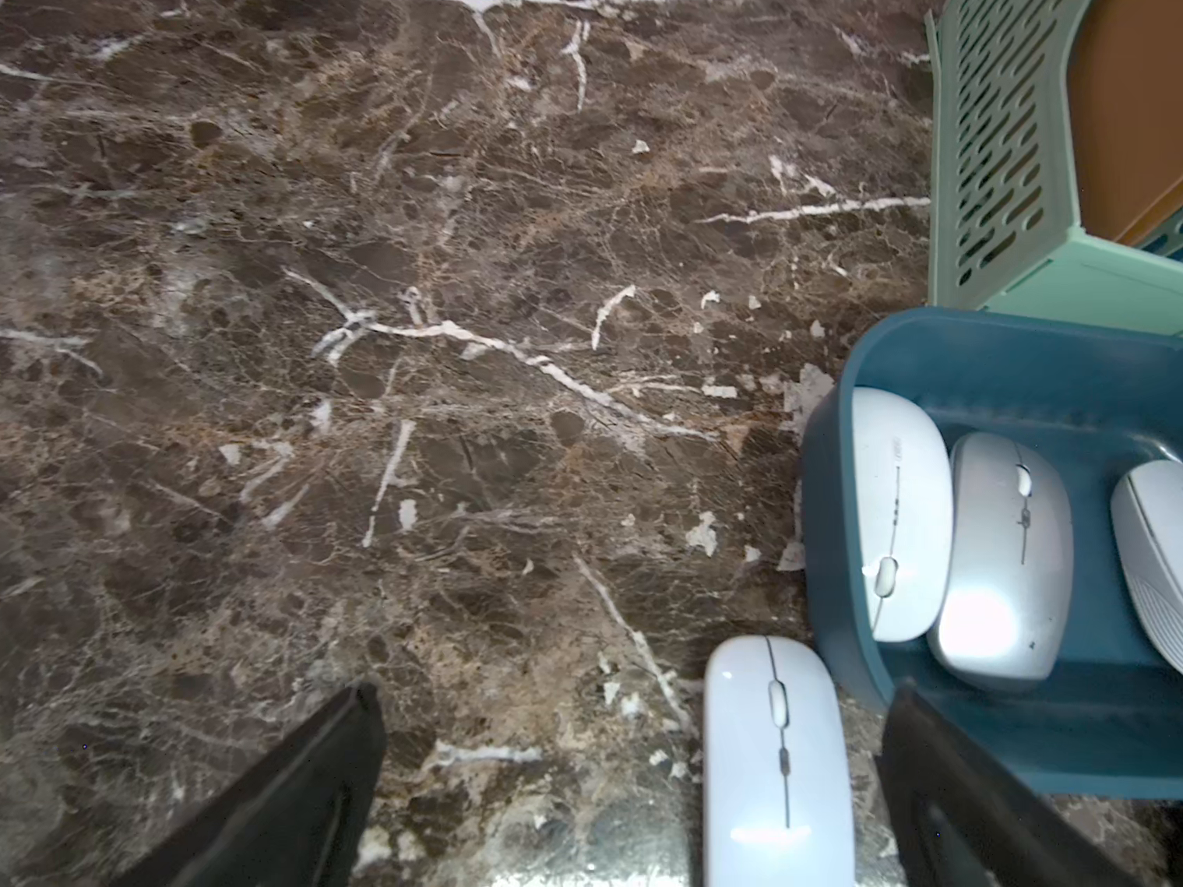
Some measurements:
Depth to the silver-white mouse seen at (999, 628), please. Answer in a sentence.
By my estimate, the silver-white mouse seen at (999, 628) is 22.2 centimetres from the camera.

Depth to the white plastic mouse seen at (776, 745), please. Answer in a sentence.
By my estimate, the white plastic mouse seen at (776, 745) is 19.9 centimetres from the camera.

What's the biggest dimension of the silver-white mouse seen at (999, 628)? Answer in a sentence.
The actual length of the silver-white mouse seen at (999, 628) is close to 10.5 centimetres.

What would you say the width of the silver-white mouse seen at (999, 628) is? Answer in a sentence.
From the image, the width of the silver-white mouse seen at (999, 628) is estimated at 5.5 centimetres.

